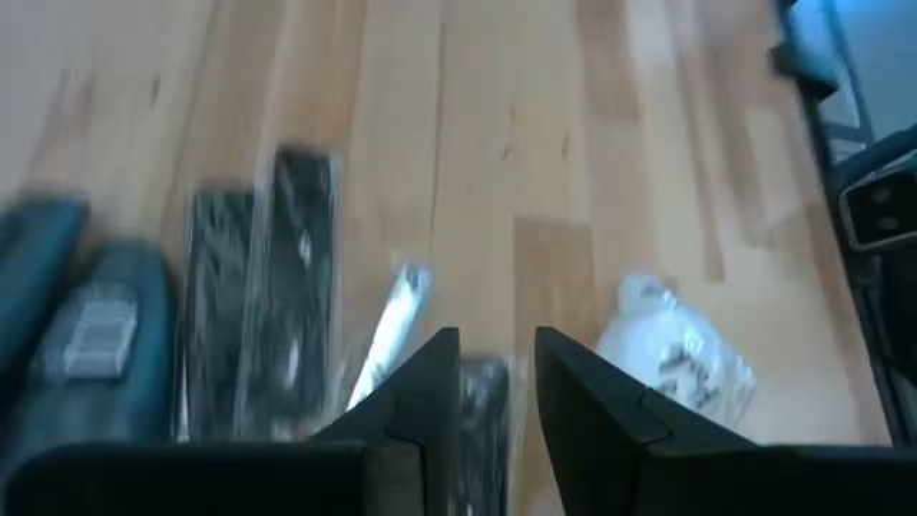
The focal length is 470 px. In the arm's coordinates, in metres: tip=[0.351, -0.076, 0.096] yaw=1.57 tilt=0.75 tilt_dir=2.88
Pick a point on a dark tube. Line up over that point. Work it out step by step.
Dark tube: at (485, 422)
Spot straight below the gripper: (427, 391)
Gap right in the picture ≈ 0.025 m
Gap up in the picture ≈ -0.013 m
Picture right, in the arm's axes = (cos(yaw), sin(yaw)) = (cos(1.57), sin(1.57)) = (0.001, 1.000)
Picture up, in the arm's axes = (-sin(yaw), cos(yaw)) = (-1.000, 0.001)
Move = gap right × picture right + gap up × picture up = 0.025 × (0.001, 1.000) + (-0.013) × (-1.000, 0.001) = (0.013, 0.025) m
Target = tip + move = (0.351, -0.076) + (0.013, 0.025) = (0.364, -0.051) m
Length of the move = √(0.013² + 0.025²) = 0.028 m
Lined up before moving (within 0.02 m)? 0.028 ≥ 0.02, so no
